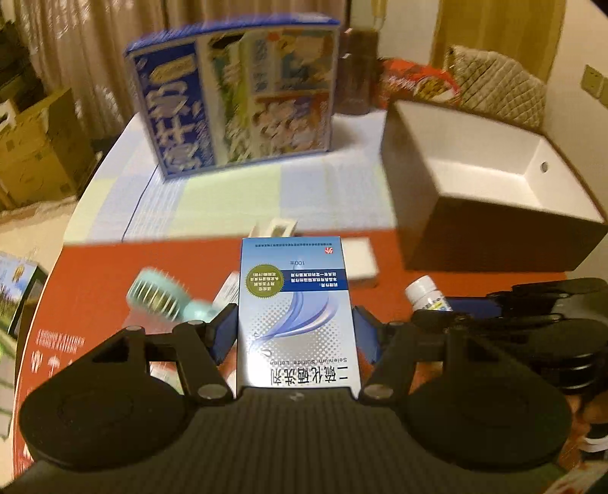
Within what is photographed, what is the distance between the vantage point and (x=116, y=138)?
137.8 centimetres

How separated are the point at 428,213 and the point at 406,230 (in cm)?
7.0

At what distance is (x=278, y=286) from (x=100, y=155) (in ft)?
4.619

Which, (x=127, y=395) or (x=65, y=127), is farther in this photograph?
(x=65, y=127)

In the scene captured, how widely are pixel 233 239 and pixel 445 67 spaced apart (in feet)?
2.219

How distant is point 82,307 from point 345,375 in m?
0.330

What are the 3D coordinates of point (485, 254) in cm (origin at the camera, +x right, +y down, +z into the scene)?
(22.2, 1.5, 28.0)

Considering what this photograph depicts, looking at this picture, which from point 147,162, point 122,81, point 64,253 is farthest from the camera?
point 122,81

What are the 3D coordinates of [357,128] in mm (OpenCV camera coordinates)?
(120, -223, 521)

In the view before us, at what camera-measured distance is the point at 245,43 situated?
0.285 m

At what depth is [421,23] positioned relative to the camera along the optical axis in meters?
0.546

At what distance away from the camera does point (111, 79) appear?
1.136 m

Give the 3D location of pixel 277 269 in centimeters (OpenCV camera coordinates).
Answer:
(-1.0, 1.5, 14.8)

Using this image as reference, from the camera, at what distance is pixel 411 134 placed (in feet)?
0.962

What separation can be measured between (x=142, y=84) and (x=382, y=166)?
0.380 meters

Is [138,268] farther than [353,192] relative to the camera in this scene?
No

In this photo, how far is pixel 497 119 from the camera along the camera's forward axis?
1.210ft

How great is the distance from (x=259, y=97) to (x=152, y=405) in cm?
38.2

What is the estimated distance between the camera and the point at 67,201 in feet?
2.699

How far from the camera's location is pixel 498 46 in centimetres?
49.3

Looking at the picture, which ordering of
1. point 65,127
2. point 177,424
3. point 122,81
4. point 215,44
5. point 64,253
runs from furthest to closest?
point 122,81 → point 65,127 → point 64,253 → point 215,44 → point 177,424

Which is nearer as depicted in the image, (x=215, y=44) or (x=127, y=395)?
(x=127, y=395)

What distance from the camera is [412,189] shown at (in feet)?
0.982
